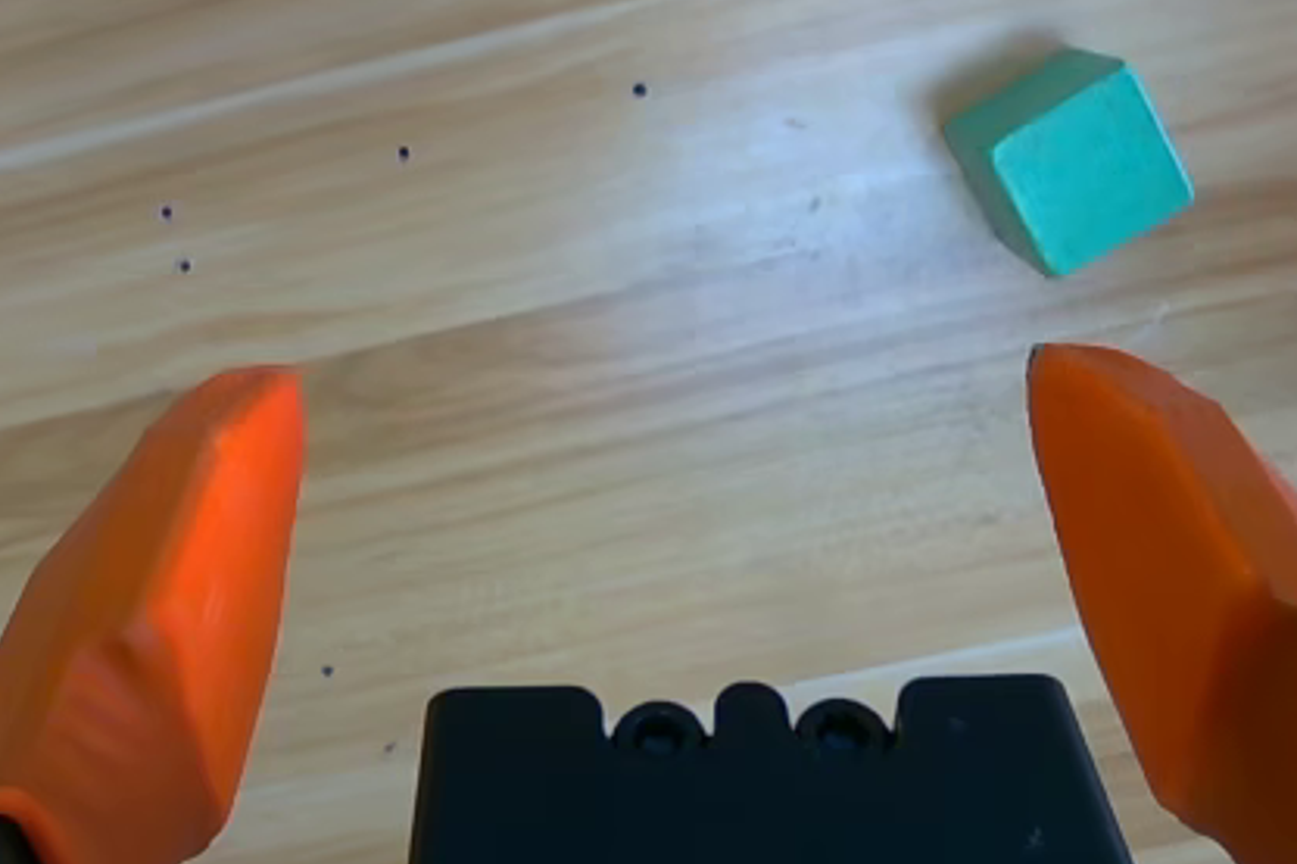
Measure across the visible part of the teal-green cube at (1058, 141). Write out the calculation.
Real span: about 5.2 cm
Opposite edges: (1022, 76), (1116, 245)
Span in pixels = sqrt((1116 - 1022)^2 + (245 - 76)^2) = 193 px
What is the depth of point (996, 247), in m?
0.349
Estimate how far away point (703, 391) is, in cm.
36.2
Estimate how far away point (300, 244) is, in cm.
34.9
